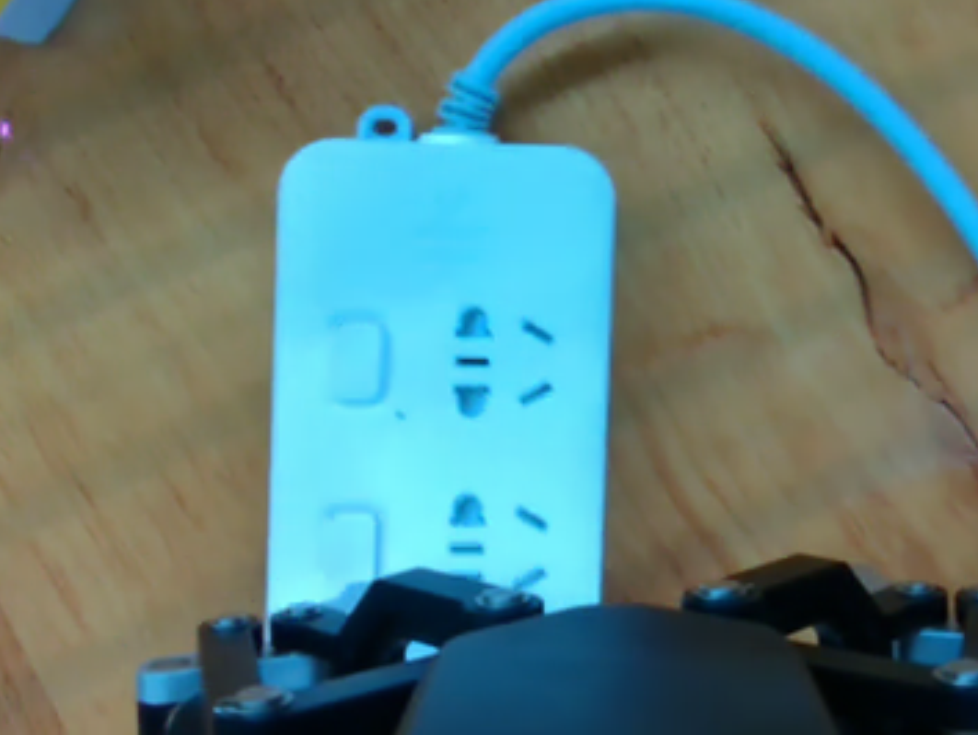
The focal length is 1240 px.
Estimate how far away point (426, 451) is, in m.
0.279
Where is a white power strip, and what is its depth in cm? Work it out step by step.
Pixel: (448, 233)
Edge pixels: (273, 358), (607, 370)
Size in pixels = √((607 − 273)² + (370 − 358)²) = 334 px
Actual size ≈ 7.4 cm
Depth = focal length × actual size ÷ size in pixels = 1240 × 7.4 ÷ 334 = 27.5 cm
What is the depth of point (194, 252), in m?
0.301
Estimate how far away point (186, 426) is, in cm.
30.3
